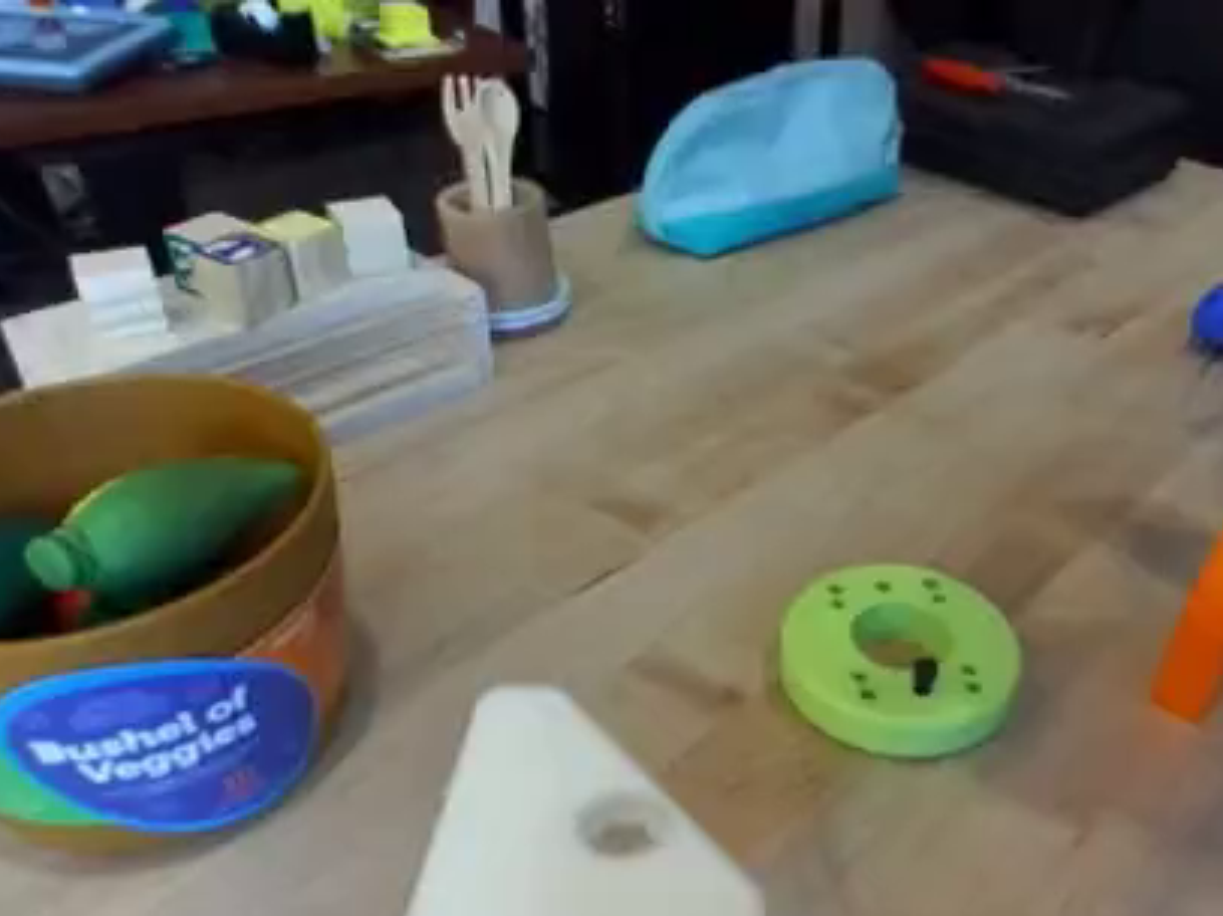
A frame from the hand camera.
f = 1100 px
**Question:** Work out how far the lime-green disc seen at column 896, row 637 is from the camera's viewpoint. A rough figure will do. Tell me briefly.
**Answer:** The lime-green disc seen at column 896, row 637 sits 0.42 metres from the camera.

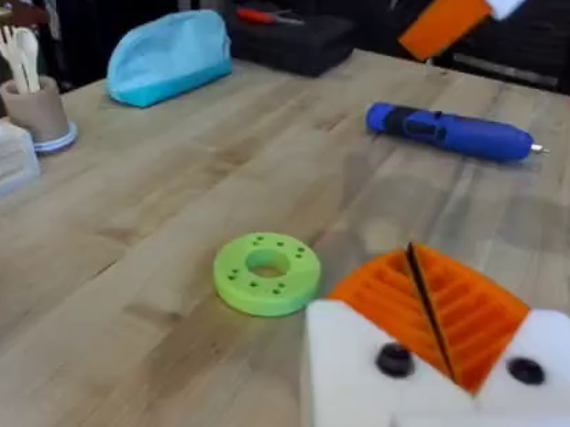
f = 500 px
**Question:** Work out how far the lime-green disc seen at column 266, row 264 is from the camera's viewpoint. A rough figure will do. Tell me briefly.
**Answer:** The lime-green disc seen at column 266, row 264 sits 0.43 metres from the camera.

